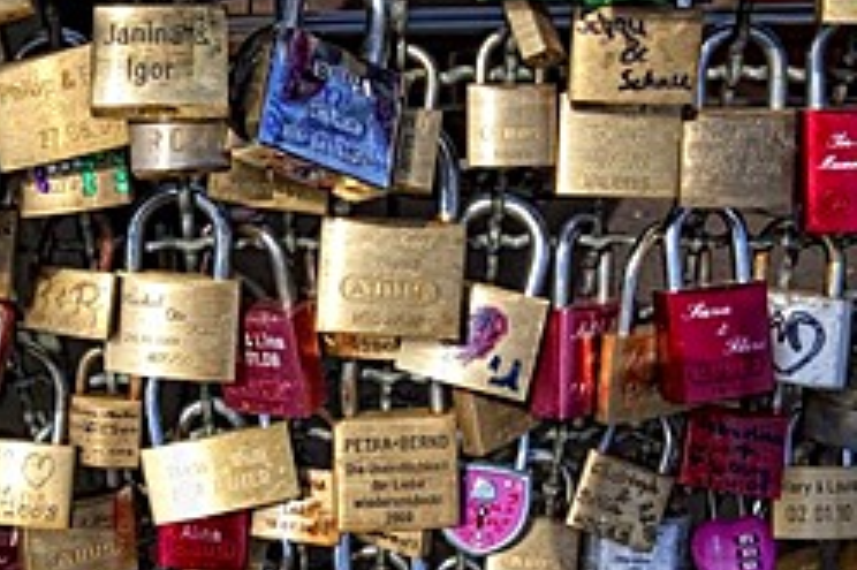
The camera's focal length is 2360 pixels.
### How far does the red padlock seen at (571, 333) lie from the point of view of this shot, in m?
Maybe 0.708 m.

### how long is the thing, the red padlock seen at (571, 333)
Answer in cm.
That's around 6.2 cm.

